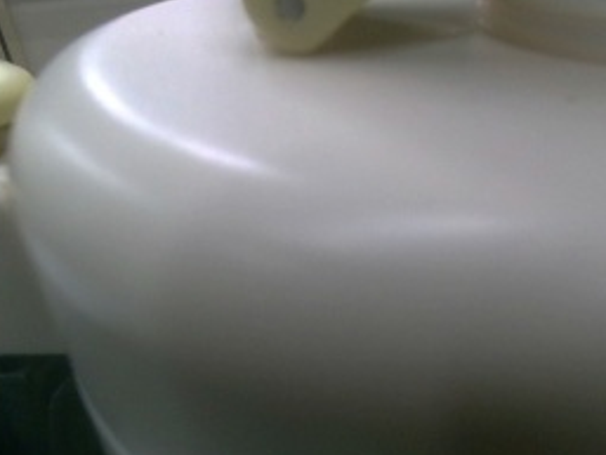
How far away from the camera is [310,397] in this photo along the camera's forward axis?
1.72 inches

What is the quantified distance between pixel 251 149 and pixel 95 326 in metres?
0.023

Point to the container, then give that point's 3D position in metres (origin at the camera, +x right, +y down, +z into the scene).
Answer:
(442, 253), at (0.012, 0.002, 0.042)

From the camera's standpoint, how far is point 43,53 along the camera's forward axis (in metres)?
1.232

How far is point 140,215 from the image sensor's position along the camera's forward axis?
49mm

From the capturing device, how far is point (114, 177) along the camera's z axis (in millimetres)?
51

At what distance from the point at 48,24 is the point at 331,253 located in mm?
1378

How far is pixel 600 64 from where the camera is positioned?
0.060 metres

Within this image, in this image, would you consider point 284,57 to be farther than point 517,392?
Yes

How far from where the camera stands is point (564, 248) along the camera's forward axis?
0.041 metres

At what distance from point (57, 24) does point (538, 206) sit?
4.547 feet

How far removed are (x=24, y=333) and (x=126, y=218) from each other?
0.079ft

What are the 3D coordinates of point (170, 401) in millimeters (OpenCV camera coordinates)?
(-12, 17, 50)

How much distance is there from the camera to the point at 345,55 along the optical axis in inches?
2.45

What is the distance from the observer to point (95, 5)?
1.241 meters

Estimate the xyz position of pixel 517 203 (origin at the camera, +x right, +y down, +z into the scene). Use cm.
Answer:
(1.9, -0.2, 4.4)
